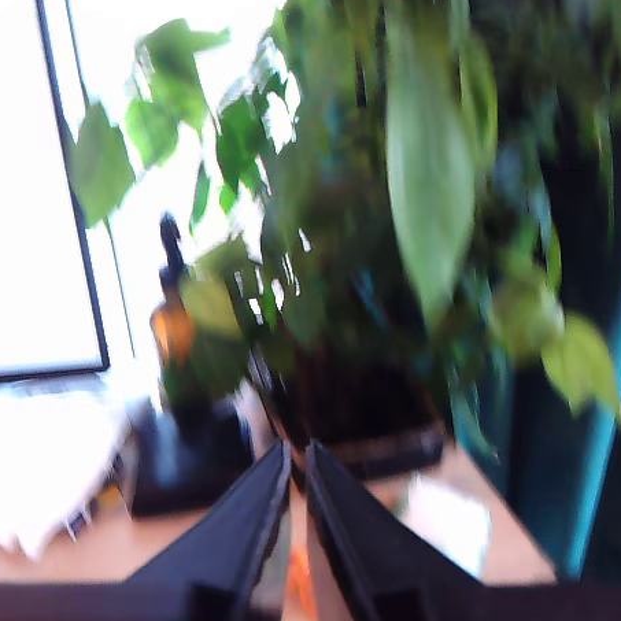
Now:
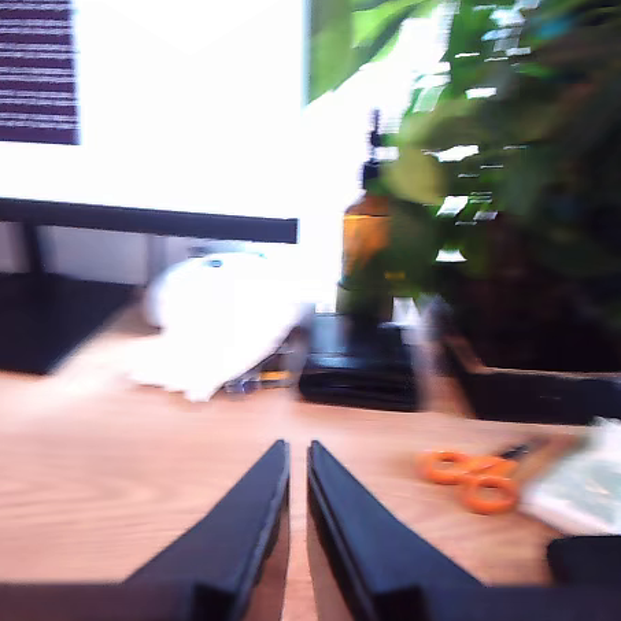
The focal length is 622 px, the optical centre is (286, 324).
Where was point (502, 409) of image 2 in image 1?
hidden
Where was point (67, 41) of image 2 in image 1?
out of view
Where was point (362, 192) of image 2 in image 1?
[164, 298]
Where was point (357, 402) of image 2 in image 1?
[197, 514]
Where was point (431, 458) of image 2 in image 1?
hidden
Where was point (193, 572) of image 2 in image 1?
on the gripper
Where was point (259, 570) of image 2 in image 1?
on the gripper
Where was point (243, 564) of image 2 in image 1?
on the gripper
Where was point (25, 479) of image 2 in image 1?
out of view
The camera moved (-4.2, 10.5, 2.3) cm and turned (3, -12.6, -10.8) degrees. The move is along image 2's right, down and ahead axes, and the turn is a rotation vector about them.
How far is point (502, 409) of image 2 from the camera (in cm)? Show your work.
Same point in image 1: hidden, so can't triangulate
Depth by eye ≈ 42.5 cm
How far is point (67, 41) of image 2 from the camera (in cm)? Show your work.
Same point in image 1: out of view, so can't triangulate
Depth by eye ≈ 40.6 cm
